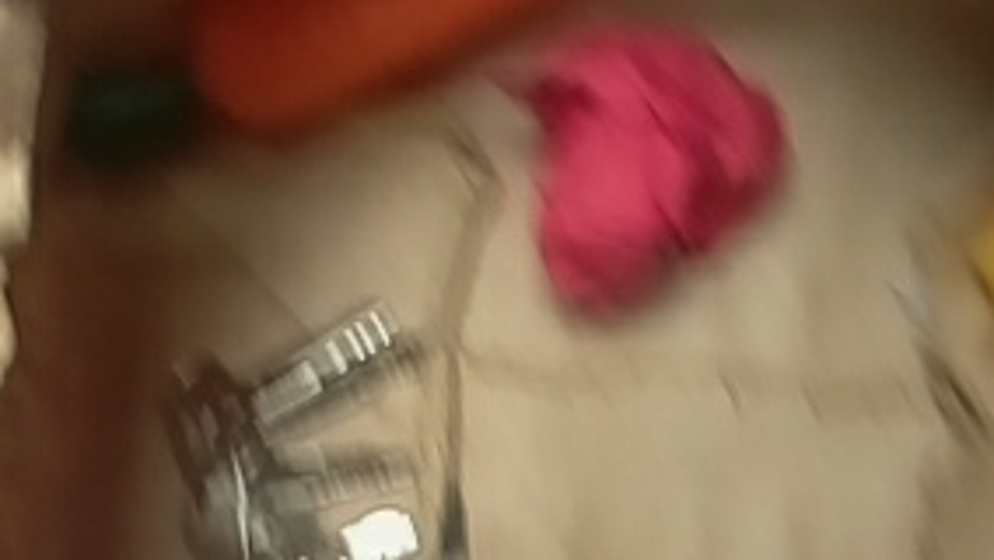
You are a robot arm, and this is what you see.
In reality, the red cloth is five centimetres wide.
